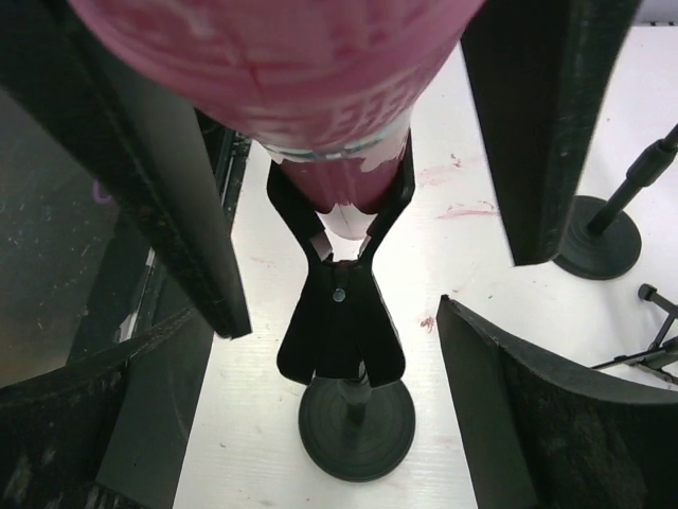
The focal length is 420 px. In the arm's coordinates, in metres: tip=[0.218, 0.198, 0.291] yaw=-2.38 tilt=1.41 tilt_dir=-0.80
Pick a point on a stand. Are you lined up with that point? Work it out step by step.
Stand: at (342, 299)
Spot straight below the gripper: (342, 429)
Error right in the picture: about 0.006 m
Error up in the picture: about 0.015 m
Picture right, in the arm's axes = (cos(yaw), sin(yaw)) = (cos(-2.38), sin(-2.38)) = (-0.724, -0.690)
Picture up, in the arm's axes = (-sin(yaw), cos(yaw)) = (0.690, -0.724)
Move = error right * picture right + error up * picture up = 0.006 * (-0.724, -0.690) + 0.015 * (0.690, -0.724) = (0.006, -0.015) m
Goal = tip + move = (0.218, 0.198) + (0.006, -0.015) = (0.224, 0.183) m
Distance to move = sqrt(0.006^2 + (-0.015)^2) = 0.016 m
Lined up (within 0.02 m)? 0.016 < 0.02, so yes
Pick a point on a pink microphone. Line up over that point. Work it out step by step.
Pink microphone: at (248, 71)
Spot straight below the gripper: (342, 429)
Error right in the picture: about -0.003 m
Error up in the picture: about -0.013 m (as if seen from straight overhead; perspective puts the point's pixel above the landing spot)
Picture right, in the arm's axes = (cos(yaw), sin(yaw)) = (cos(-2.38), sin(-2.38)) = (-0.724, -0.690)
Picture up, in the arm's axes = (-sin(yaw), cos(yaw)) = (0.690, -0.724)
Move = error right * picture right + error up * picture up = -0.003 * (-0.724, -0.690) + (-0.013) * (0.690, -0.724) = (-0.007, 0.011) m
Goal = tip + move = (0.218, 0.198) + (-0.007, 0.011) = (0.211, 0.209) m
Distance to move = sqrt((-0.007)^2 + 0.011^2) = 0.013 m
Lined up already (within 0.02 m)? 0.013 < 0.02, so yes
